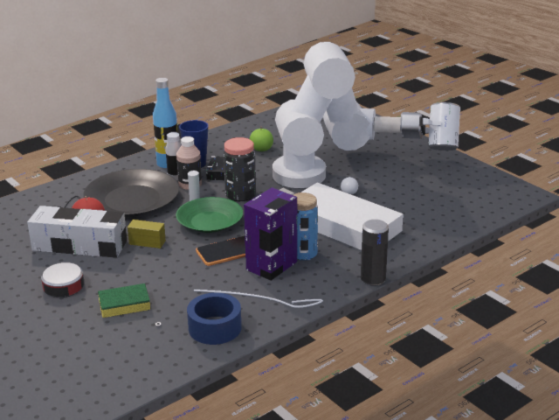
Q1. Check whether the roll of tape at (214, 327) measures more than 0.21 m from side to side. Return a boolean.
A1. false

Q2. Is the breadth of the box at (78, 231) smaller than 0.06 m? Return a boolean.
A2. false

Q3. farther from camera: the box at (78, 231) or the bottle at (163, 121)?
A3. bottle

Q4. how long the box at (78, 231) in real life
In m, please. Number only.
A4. 0.21

